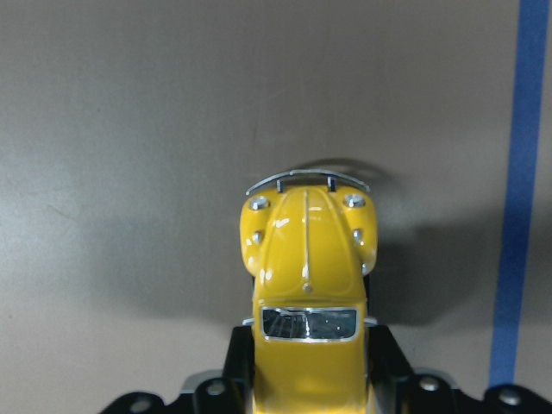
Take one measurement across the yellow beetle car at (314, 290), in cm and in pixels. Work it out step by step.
True size ~ 3.5 cm
Endpoints: (253, 292), (365, 290)
Apparent size = sqrt((365 - 253)**2 + (292 - 290)**2) = 112 px
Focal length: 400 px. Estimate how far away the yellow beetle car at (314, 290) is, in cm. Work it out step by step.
Distance from the camera = focal length * true size / apparent size = 400 * 3.5 / 112 = 12.5 cm
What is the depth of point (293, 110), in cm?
15.1
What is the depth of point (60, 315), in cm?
17.6
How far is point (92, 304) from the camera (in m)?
0.174
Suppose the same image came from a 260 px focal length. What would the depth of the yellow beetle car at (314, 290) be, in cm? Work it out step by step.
Distance from the camera = focal length * true size / apparent size = 260 * 3.5 / 112 = 8.1 cm
